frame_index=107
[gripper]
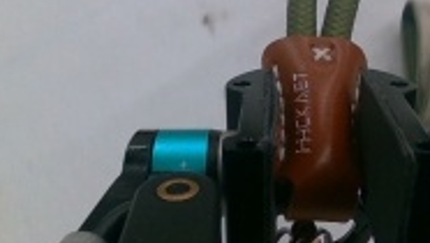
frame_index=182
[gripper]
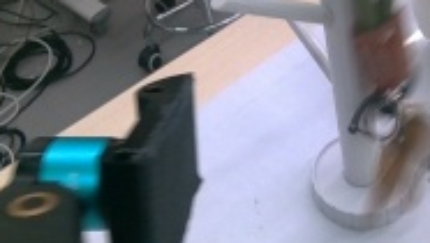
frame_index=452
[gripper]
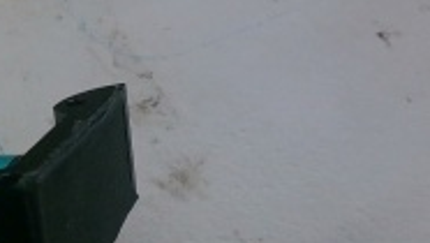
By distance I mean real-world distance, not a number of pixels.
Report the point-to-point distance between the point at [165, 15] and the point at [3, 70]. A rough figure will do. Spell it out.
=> seven centimetres
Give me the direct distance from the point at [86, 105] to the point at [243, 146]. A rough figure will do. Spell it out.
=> ten centimetres
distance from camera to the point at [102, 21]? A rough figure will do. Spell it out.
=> twenty-four centimetres
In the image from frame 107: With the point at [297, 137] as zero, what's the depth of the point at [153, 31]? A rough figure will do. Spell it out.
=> thirteen centimetres
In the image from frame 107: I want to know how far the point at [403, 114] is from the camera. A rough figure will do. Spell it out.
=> nine centimetres
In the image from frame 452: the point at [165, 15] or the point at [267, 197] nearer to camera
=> the point at [267, 197]
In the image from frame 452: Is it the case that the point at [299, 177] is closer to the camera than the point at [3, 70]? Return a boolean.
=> true
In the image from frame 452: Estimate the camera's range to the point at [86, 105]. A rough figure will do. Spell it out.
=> ten centimetres
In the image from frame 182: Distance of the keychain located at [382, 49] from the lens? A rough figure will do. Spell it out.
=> nineteen centimetres
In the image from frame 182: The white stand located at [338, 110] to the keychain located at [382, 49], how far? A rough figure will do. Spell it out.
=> five centimetres
